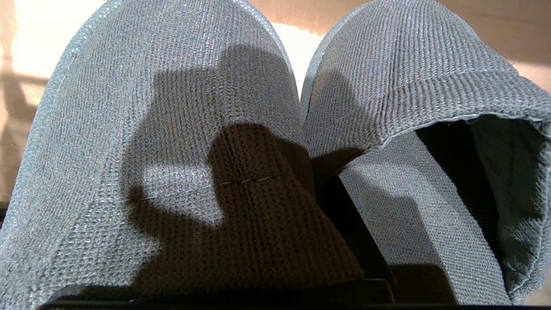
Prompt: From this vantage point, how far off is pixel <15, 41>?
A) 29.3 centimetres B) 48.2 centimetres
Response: B

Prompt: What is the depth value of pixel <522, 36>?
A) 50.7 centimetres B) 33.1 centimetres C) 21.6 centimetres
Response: A

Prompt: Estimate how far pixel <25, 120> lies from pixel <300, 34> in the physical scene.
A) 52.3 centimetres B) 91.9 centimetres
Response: A

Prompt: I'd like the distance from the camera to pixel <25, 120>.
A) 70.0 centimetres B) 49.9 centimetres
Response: B

